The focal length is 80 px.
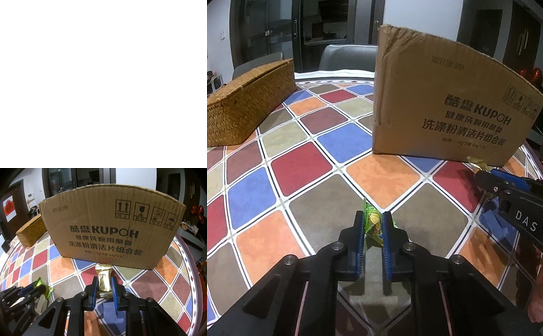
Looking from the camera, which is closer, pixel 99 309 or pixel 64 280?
pixel 99 309

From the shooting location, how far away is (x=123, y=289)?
8.7cm

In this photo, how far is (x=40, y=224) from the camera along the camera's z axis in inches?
10.55

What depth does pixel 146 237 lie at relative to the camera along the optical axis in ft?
0.321

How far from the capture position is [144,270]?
0.526 feet

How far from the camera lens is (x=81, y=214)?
91 millimetres

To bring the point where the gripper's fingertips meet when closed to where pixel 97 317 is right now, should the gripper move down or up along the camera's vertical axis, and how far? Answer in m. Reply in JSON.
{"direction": "down", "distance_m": 0.064}

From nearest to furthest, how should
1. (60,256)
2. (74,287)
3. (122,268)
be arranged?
(74,287) → (122,268) → (60,256)

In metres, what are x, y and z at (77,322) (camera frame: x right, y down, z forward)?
(-0.019, 0.046, 0.040)

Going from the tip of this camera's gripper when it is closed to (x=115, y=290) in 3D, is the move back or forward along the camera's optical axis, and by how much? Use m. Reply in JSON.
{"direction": "back", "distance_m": 0.046}

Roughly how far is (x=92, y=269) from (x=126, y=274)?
0.072m

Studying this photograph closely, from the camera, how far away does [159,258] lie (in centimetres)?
12.2

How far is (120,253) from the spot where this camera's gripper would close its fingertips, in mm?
50

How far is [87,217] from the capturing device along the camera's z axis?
9.4 centimetres

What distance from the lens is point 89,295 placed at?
7.4 centimetres

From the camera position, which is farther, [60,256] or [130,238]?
[60,256]

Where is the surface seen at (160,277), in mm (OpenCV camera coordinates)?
(126, 47, 144)

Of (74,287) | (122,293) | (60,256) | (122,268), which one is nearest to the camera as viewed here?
(122,293)

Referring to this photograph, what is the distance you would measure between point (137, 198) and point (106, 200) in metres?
0.033

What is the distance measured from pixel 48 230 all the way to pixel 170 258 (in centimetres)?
31.5

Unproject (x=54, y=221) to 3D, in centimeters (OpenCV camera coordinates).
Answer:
(-8.5, -5.9, 10.5)

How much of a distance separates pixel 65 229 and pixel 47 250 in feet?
0.533

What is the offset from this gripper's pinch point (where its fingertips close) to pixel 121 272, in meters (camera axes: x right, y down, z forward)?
(0.033, -0.004, 0.031)

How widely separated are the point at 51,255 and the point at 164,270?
1.020ft

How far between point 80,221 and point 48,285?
6.05 inches

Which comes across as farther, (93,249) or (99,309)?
(93,249)

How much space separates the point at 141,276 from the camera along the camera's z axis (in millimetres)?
152
